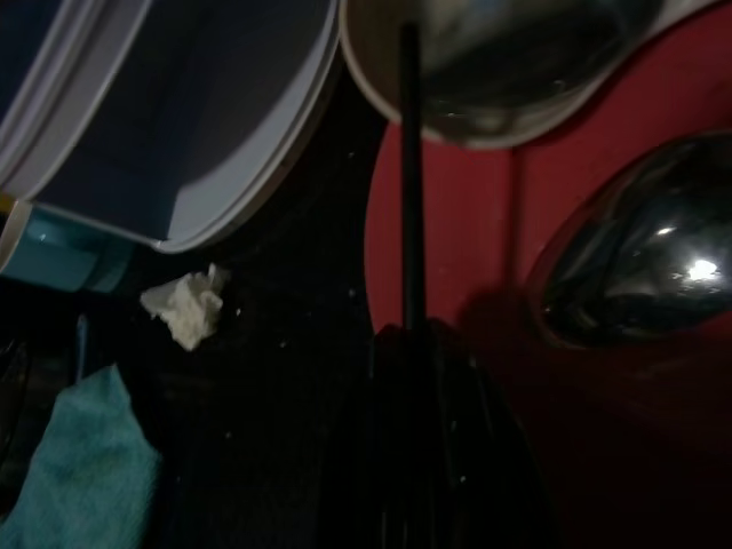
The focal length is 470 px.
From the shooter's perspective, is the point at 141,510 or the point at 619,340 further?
the point at 141,510

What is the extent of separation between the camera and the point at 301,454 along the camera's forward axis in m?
0.204

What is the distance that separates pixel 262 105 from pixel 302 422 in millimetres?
172

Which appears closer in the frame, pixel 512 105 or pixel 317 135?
pixel 512 105

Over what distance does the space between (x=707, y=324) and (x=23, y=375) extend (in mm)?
479

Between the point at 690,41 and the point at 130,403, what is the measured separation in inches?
12.45

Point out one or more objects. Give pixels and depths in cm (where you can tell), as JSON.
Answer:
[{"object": "teal cloth", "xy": [73, 469], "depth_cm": 29.7}, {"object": "crumpled white scrap", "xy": [185, 307], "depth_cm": 26.8}, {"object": "shiny metal spoon bowl", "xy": [628, 276]}]

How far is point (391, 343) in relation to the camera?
94 millimetres

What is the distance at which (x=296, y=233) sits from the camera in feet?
0.773

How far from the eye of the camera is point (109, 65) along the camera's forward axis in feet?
0.570

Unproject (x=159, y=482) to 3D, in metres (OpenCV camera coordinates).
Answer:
(-0.115, 0.114, 0.254)

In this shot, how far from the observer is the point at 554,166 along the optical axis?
0.492 feet

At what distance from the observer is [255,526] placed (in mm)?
211

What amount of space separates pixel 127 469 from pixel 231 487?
0.083m

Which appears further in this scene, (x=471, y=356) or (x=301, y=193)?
(x=301, y=193)

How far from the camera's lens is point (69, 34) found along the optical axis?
0.164 m

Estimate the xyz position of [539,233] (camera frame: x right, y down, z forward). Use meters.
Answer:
(0.055, -0.013, 0.152)

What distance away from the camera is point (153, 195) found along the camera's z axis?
0.309 metres
